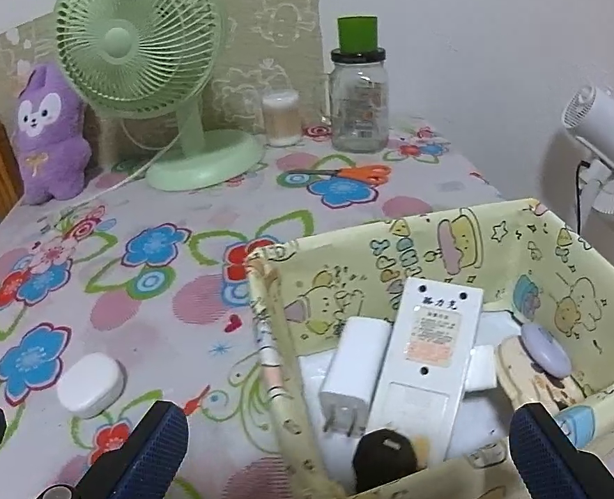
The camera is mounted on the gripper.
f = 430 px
What's the depth to the white oval case near (88,385)?

271 millimetres.

Compare pixel (150,185) with the white charger plug near (354,363): which one is closer to the camera?

The white charger plug near (354,363).

Quick one: the white remote near (424,363) nearer the lens than pixel (229,112)?

Yep.

So how far away from us is the lilac disc near (546,352) in this picture?

218 millimetres.

How much distance separates the camera from pixel (480,463)?

122 millimetres.

Which of these two is further from the camera: pixel (256,166), pixel (231,438)?

Pixel (256,166).

